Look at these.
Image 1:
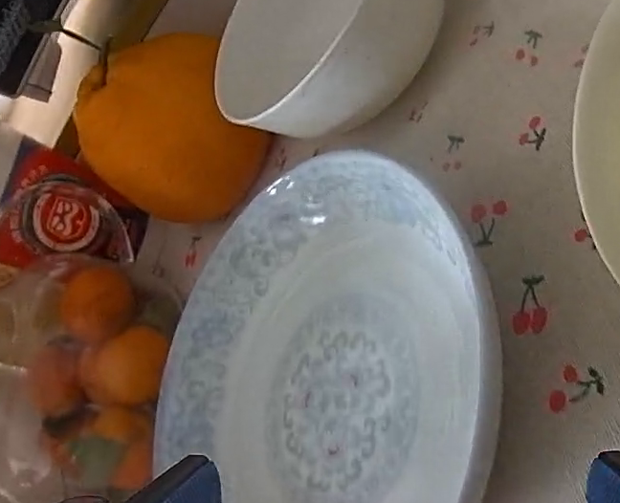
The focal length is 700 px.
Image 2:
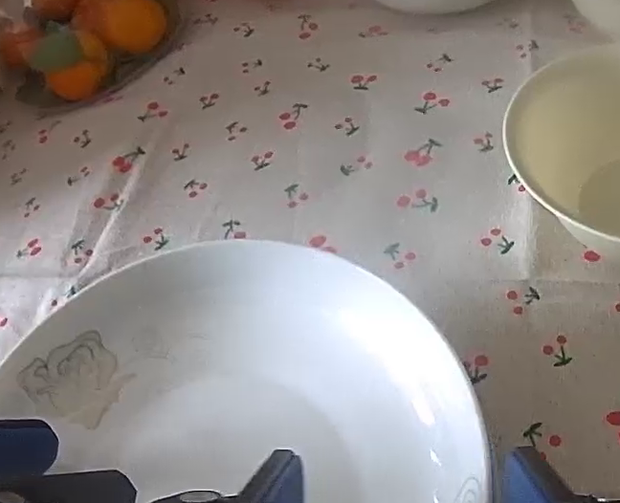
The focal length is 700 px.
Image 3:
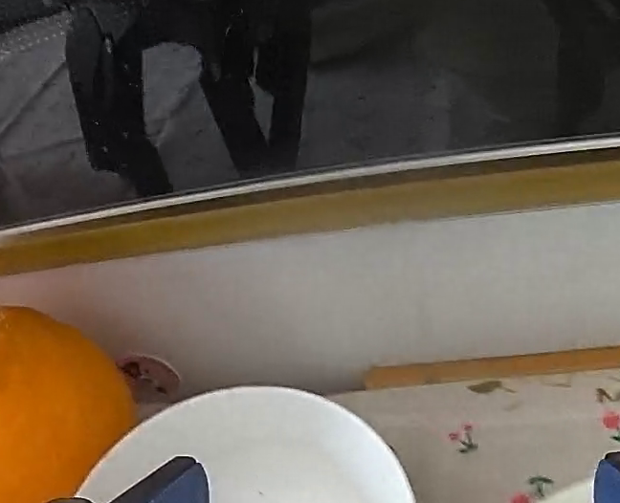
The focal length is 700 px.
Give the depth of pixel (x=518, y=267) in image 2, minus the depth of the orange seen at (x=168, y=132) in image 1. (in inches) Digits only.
-2.1
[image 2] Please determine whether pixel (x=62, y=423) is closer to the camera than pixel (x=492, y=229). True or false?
true
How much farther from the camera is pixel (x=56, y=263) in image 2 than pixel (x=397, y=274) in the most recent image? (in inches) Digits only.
3.3
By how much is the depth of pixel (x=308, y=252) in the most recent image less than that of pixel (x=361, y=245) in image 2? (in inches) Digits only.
1.7
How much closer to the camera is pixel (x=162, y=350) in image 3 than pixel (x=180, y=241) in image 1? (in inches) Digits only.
4.2
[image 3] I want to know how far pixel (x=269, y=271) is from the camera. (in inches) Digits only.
10.0
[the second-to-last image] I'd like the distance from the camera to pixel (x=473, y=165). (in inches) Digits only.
11.9
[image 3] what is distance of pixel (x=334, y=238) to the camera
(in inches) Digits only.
9.5
